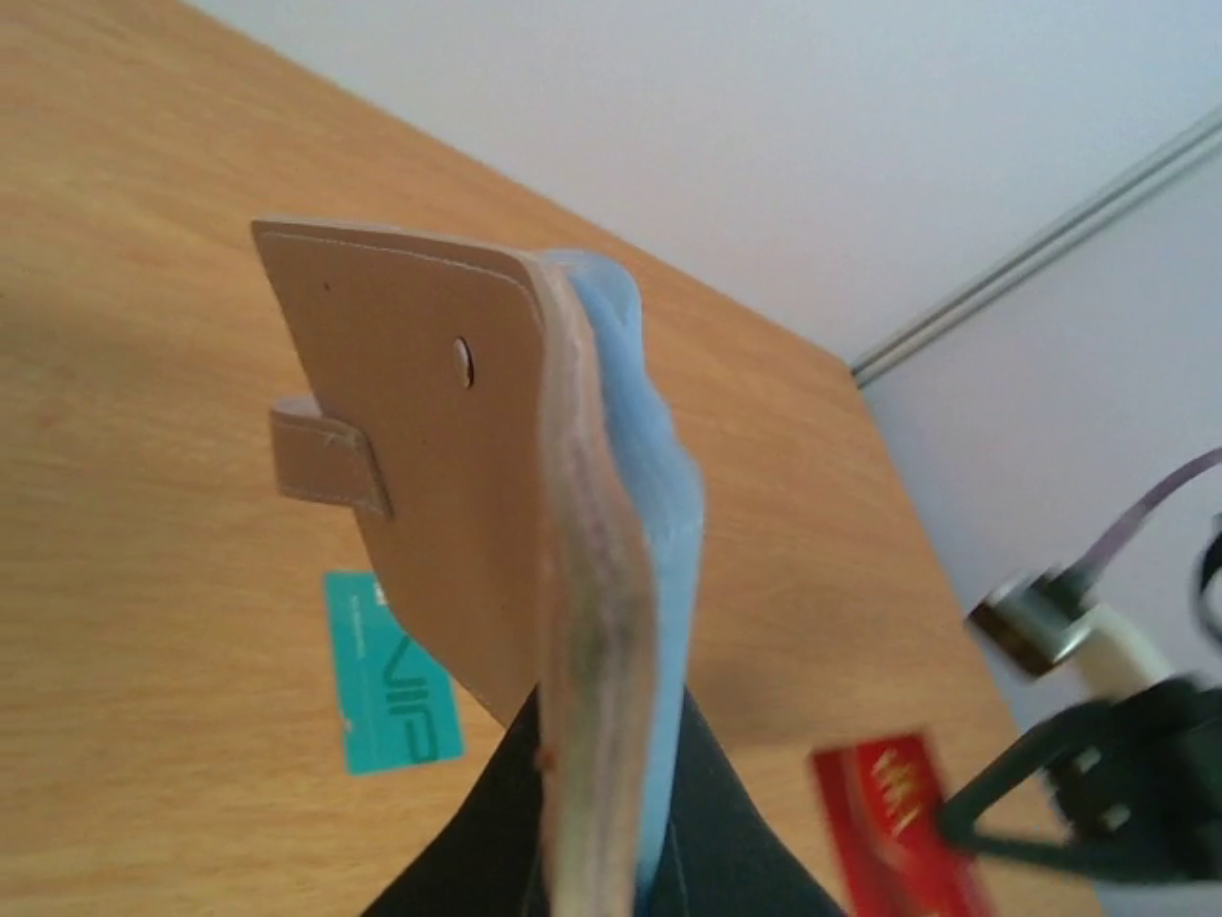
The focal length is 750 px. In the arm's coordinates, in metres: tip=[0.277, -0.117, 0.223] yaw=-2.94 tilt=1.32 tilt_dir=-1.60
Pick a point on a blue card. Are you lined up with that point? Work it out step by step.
Blue card: at (396, 696)
Going straight down, the gripper lands: below the image
Error right in the image ~ 0.064 m
Error up in the image ~ 0.104 m
Image right, in the arm's axes = (cos(yaw), sin(yaw)) = (cos(-2.94), sin(-2.94)) = (-0.980, -0.200)
Image up, in the arm's axes = (-sin(yaw), cos(yaw)) = (0.200, -0.980)
Move = error right * image right + error up * image up = 0.064 * (-0.980, -0.200) + 0.104 * (0.200, -0.980) = (-0.042, -0.115) m
Goal = tip + move = (0.277, -0.117) + (-0.042, -0.115) = (0.235, -0.232) m
Distance to move = sqrt((-0.042)**2 + (-0.115)**2) = 0.122 m
Lined up (within 0.02 m)? 0.122 >= 0.02, so no
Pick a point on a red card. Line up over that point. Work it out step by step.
Red card: at (881, 788)
Going straight down, the gripper lands: below the image
Error right in the image ~ 0.223 m
Error up in the image ~ 0.074 m
Image right, in the arm's axes = (cos(yaw), sin(yaw)) = (cos(-2.94), sin(-2.94)) = (-0.980, -0.200)
Image up, in the arm's axes = (-sin(yaw), cos(yaw)) = (0.200, -0.980)
Move = error right * image right + error up * image up = 0.223 * (-0.980, -0.200) + 0.074 * (0.200, -0.980) = (-0.204, -0.117) m
Goal = tip + move = (0.277, -0.117) + (-0.204, -0.117) = (0.073, -0.234) m
Distance to move = sqrt((-0.204)**2 + (-0.117)**2) = 0.235 m
Already lined up (within 0.02 m)? 0.235 >= 0.02, so no
